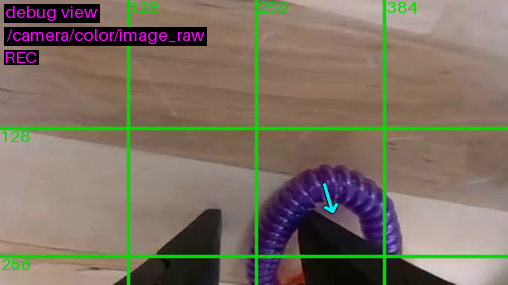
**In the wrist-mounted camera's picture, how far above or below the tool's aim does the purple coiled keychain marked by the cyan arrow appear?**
5 mm up.

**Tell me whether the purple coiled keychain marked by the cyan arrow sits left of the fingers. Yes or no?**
No.

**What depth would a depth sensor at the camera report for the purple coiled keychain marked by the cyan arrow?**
106 mm.

